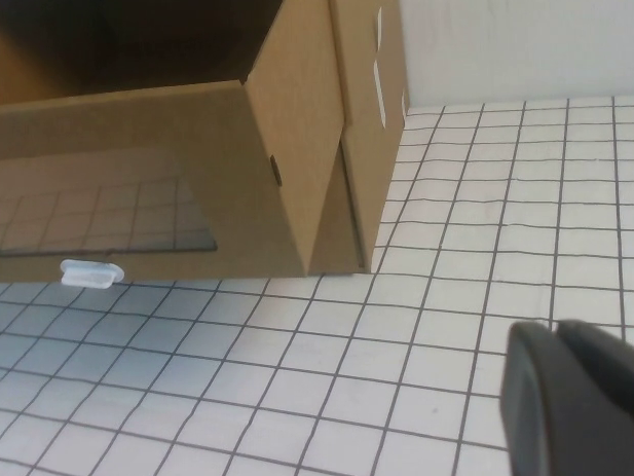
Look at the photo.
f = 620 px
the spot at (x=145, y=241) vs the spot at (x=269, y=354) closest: the spot at (x=145, y=241)
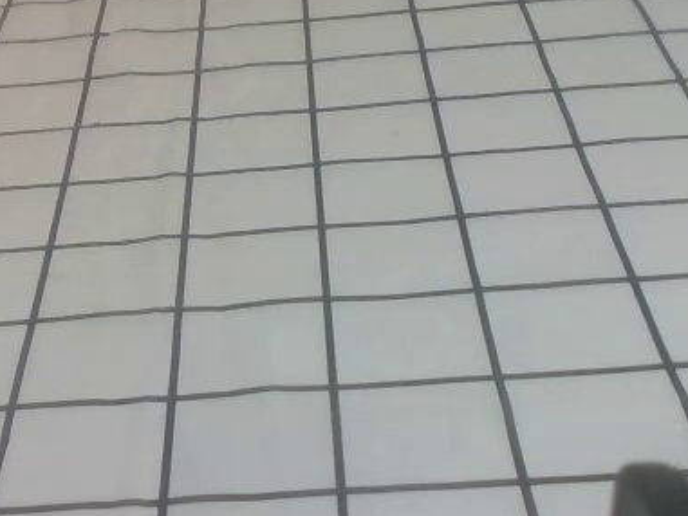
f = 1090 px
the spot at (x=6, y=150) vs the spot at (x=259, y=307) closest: the spot at (x=259, y=307)
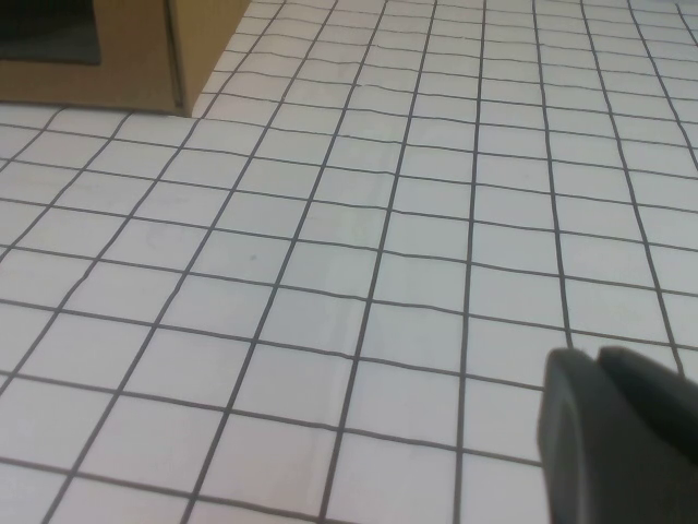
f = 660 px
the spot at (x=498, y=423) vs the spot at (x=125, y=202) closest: the spot at (x=498, y=423)
